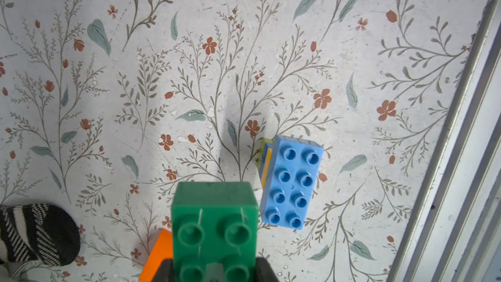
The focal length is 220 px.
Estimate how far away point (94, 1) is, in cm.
22.0
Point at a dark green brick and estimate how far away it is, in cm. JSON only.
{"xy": [212, 219], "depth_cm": 7.4}
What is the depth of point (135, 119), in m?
0.243
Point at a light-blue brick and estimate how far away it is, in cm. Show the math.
Location: (292, 182)
Endpoints: (274, 225), (297, 138)
Size in pixels = √((297 - 274)² + (225 - 138)²) = 90 px
Real size ≈ 6.4 cm
Depth = focal length × real size / size in pixels = 220 × 6.4 / 90 = 15.6 cm
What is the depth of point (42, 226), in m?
0.273
